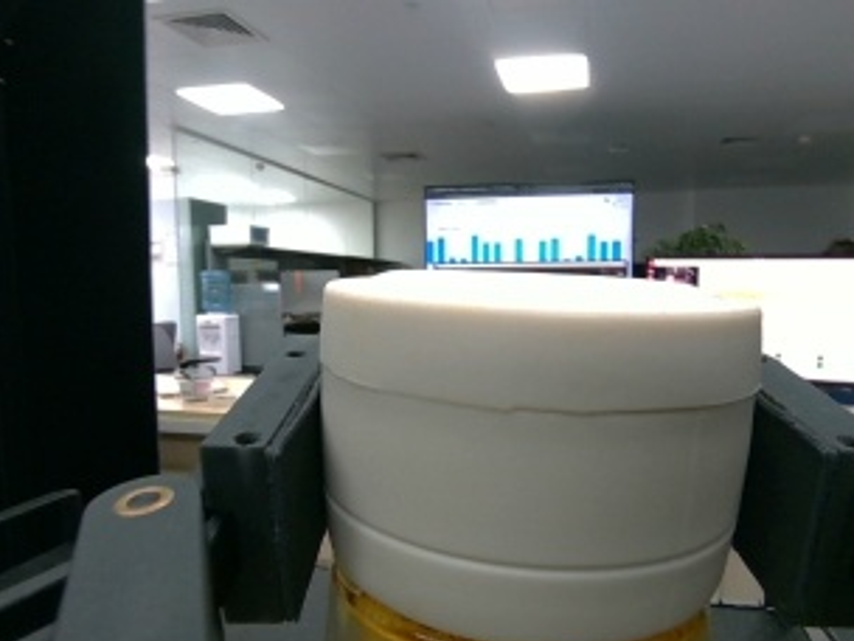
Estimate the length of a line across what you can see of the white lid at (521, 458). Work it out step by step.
Physical size ~ 5.1 cm
Endpoints: (326, 447), (741, 472)
Size in the image = sqrt((741 - 326)**2 + (472 - 447)**2) = 416 px
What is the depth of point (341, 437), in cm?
7.5
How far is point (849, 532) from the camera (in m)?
0.07
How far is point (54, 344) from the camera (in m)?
1.17
